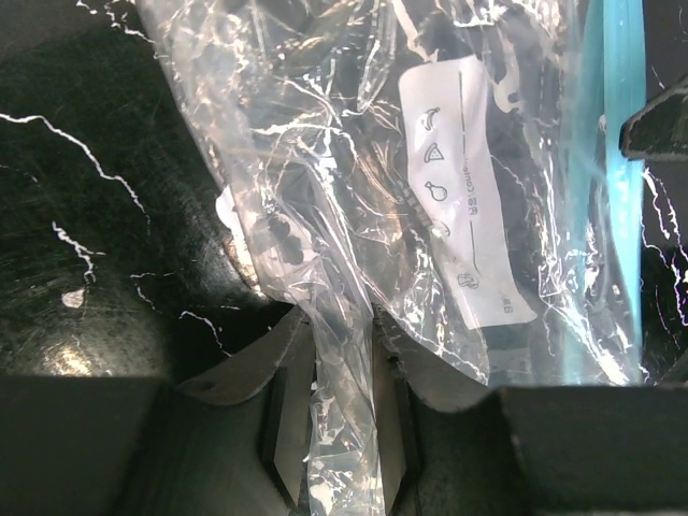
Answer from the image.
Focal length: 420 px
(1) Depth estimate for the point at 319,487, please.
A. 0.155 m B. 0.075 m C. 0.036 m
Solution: A.
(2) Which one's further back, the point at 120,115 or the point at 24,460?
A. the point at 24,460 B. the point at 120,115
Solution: B.
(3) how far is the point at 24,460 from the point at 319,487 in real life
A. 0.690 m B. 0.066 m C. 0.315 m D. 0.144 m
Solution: D.
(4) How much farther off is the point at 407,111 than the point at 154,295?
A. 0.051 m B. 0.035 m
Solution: B.
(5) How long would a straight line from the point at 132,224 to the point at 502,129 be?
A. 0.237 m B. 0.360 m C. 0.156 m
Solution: C.
